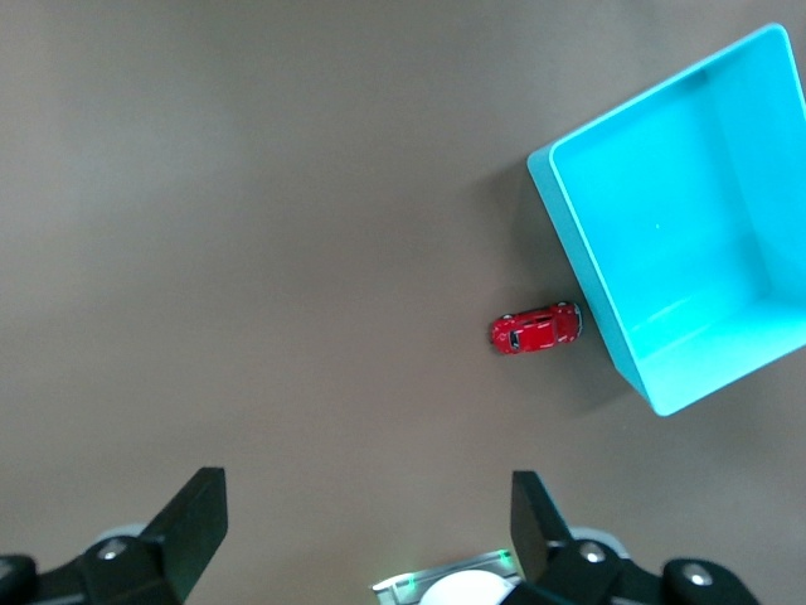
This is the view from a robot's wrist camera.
The toy at column 538, row 328 measures 4 centimetres across.
Lengthwise, the toy at column 538, row 328 comes in at around 10 centimetres.
The z-distance from the camera to the blue box is 54 centimetres.
The estimated depth of the toy at column 538, row 328 from the camera is 52 centimetres.
From the toy at column 538, row 328 to the blue box at column 673, row 195 it is 21 centimetres.
